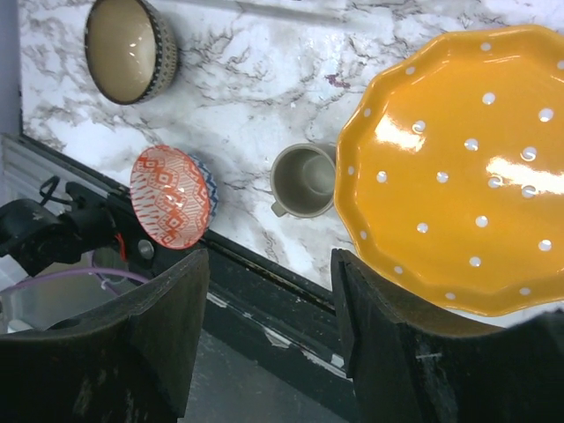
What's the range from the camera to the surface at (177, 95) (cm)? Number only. 41.4
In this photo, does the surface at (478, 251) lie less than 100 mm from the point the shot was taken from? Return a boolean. false
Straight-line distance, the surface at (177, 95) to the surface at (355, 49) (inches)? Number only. 8.6
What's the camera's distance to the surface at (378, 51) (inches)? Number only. 11.9
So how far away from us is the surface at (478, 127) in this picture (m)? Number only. 0.241
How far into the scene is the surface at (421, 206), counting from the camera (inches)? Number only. 10.5
